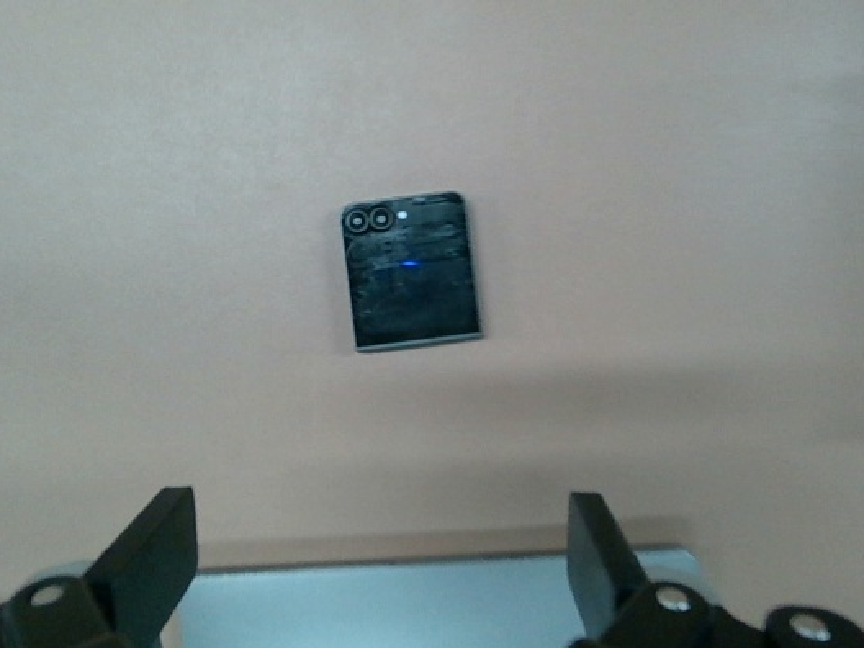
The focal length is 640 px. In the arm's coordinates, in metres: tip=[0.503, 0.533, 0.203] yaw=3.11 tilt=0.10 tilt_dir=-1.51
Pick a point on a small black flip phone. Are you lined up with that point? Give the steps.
Small black flip phone: at (411, 272)
Going straight down, the gripper lands at: (411, 374)
Gap right in the image ≈ 0.001 m
Gap up in the image ≈ 0.059 m
Image right, in the arm's axes = (cos(yaw), sin(yaw)) = (cos(3.11), sin(3.11)) = (-1.000, 0.032)
Image up, in the arm's axes = (-sin(yaw), cos(yaw)) = (-0.032, -1.000)
Move = gap right * image right + gap up * image up = 0.001 * (-1.000, 0.032) + 0.059 * (-0.032, -1.000) = (-0.003, -0.059) m
Target = tip + move = (0.503, 0.533) + (-0.003, -0.059) = (0.500, 0.474) m
Length of the move = sqrt((-0.003)^2 + (-0.059)^2) = 0.059 m
Lined up (within 0.02 m)? 0.059 >= 0.02, so no
